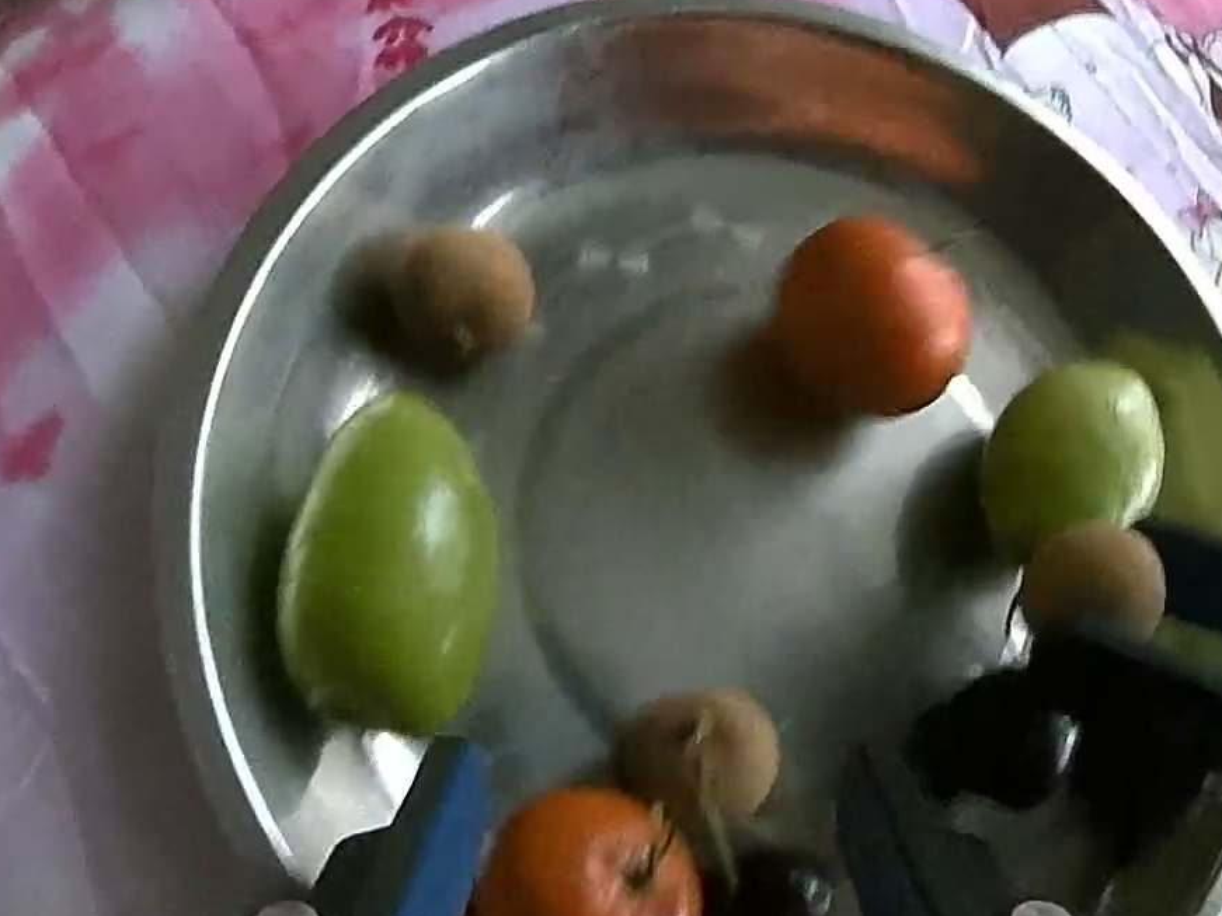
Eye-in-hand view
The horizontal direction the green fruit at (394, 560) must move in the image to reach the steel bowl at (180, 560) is left.
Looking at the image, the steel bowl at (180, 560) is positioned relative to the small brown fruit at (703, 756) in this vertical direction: up.
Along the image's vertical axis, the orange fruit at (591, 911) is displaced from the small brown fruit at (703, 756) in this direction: down.
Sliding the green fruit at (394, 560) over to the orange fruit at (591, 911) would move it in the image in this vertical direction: down.
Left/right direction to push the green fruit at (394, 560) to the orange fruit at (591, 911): right.
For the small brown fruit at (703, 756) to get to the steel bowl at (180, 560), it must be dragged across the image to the left.
